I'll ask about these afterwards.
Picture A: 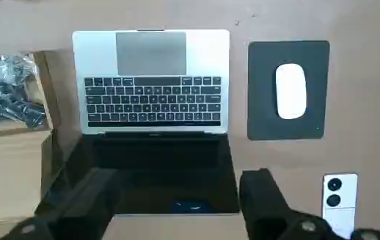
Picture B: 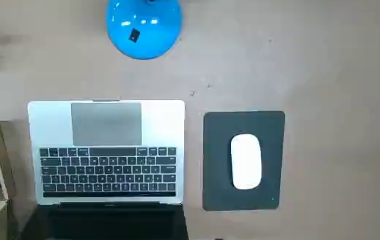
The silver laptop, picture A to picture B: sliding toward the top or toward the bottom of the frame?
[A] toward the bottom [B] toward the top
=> A
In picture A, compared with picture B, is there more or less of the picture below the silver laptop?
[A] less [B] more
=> B
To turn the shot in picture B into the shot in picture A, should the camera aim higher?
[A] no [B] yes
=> A
